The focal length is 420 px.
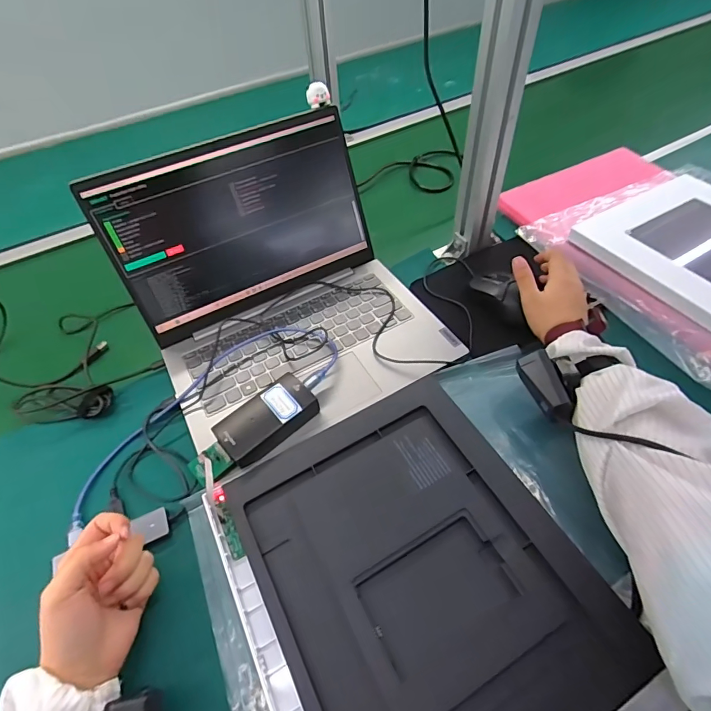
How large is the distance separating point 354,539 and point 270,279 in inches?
14.40

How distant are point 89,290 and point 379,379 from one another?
2.108 ft

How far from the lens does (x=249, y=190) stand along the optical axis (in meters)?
0.531

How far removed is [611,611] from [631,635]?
0.70 inches

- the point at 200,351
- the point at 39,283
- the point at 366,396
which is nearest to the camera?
the point at 366,396

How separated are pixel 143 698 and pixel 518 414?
1.340 ft

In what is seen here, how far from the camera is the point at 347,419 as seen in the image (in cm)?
46.8

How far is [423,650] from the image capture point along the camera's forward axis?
0.330 meters

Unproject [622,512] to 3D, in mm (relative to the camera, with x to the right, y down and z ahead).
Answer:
(196, 115, 310)

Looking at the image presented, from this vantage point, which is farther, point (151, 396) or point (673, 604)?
point (151, 396)

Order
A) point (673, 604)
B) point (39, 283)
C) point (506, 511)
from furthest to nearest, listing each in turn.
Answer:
point (39, 283)
point (506, 511)
point (673, 604)

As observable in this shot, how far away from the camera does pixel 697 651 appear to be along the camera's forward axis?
22.5 cm

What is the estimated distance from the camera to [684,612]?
239 mm

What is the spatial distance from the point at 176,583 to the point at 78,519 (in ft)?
0.407

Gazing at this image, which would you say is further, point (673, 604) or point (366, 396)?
point (366, 396)

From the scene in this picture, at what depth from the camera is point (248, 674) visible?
1.113 feet

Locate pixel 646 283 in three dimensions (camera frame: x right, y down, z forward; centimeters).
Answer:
(35.3, -8.8, 51.4)

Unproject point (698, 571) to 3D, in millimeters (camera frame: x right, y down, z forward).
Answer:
(195, 122, 240)

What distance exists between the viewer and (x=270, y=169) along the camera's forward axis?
531 millimetres

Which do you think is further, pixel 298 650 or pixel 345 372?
pixel 345 372

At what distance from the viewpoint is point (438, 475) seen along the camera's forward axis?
40.5 cm

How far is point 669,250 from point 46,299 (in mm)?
1130

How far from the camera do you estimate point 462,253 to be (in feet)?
2.083
